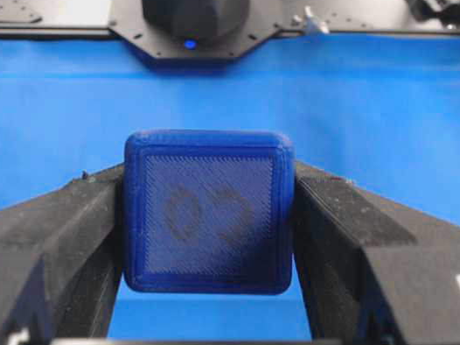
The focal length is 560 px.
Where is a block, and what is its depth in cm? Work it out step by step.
Pixel: (208, 212)
Endpoints: (124, 210), (291, 213)
Apparent size = sqrt((291 - 124)**2 + (213 - 210)**2) = 167 px
True size ~ 4.1 cm
Depth = focal length * true size / apparent size = 560 * 4.1 / 167 = 13.7 cm
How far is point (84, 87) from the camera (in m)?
0.59
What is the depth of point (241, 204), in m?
0.14
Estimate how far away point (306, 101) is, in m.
0.59
